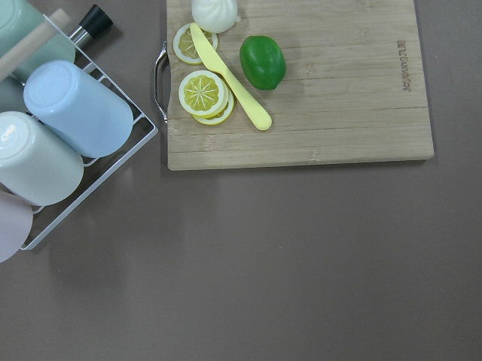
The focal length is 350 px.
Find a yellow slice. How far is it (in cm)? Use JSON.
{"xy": [203, 92], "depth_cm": 43.4}
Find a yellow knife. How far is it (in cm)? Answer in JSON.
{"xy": [213, 62], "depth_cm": 44.5}
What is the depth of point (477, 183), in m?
0.432
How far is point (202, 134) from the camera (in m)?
0.441
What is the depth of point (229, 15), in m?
0.438
